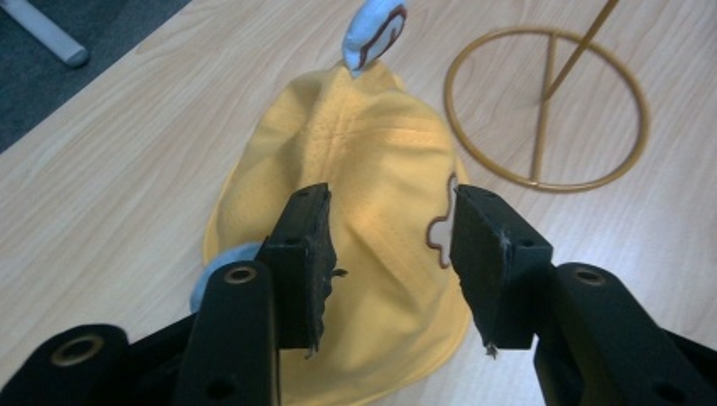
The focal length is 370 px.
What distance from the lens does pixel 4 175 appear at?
0.284 metres

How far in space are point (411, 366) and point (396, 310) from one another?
0.214ft

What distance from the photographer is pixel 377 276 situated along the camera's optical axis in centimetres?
16.5

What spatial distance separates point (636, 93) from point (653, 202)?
0.095m

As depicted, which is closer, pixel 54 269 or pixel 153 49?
pixel 54 269

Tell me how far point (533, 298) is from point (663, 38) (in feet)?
1.243

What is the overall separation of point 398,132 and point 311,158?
0.042 m

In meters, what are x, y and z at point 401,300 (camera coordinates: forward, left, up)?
(0.169, -0.020, -0.044)

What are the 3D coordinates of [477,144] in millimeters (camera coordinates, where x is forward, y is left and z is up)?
(285, -92, 46)

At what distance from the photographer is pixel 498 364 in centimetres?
22.8

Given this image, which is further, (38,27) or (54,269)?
(38,27)

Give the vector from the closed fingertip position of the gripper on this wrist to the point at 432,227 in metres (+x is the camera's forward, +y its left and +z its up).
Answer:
(0.055, -0.024, -0.004)

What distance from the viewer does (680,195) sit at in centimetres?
26.7

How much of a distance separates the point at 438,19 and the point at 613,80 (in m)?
0.157

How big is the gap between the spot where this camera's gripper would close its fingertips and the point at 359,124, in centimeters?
6.0

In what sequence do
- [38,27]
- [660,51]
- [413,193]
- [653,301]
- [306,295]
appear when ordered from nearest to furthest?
[306,295] < [413,193] < [653,301] < [660,51] < [38,27]

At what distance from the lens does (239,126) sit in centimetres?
29.7

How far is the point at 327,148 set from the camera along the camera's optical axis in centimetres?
15.1

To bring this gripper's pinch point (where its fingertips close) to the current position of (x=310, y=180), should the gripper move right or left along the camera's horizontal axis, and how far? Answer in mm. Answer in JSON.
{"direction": "left", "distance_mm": 29}

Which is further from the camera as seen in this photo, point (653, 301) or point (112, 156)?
point (112, 156)

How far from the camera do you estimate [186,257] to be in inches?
10.13

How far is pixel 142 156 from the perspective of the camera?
288 millimetres

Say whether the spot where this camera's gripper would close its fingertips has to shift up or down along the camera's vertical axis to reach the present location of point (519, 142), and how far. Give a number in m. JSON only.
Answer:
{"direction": "up", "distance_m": 0.055}

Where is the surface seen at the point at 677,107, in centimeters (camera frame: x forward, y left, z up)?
(29.6, -25.9, 7.8)

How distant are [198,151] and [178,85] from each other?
0.071 meters

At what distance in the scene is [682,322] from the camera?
23.4 cm

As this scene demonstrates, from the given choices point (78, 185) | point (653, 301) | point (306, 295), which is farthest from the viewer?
point (78, 185)
